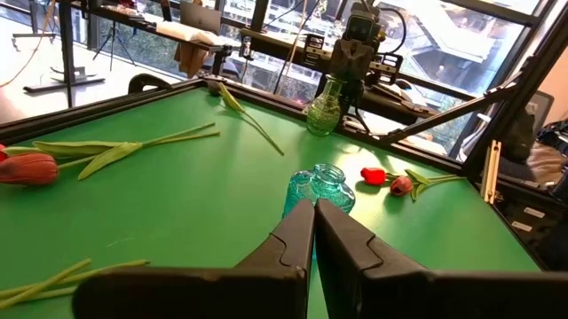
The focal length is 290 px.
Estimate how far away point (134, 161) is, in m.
0.37
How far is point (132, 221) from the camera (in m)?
0.28
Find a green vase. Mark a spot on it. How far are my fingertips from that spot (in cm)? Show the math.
Where the fingertips would meet: pixel (313, 212), depth ≈ 11.0 cm
Green vase: pixel (326, 105), depth ≈ 66.2 cm
Ahead = object depth - fingertip depth = 66.2 - 11.0 = 55.2 cm
Right of the fingertips ≈ 8.1 cm
Down from the fingertips ≈ -15.1 cm
Straight-line distance = √(ahead² + right² + down²) = √(55.2² + 8.1² + (-15.1)²) = 57.8 cm
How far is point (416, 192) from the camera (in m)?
0.54
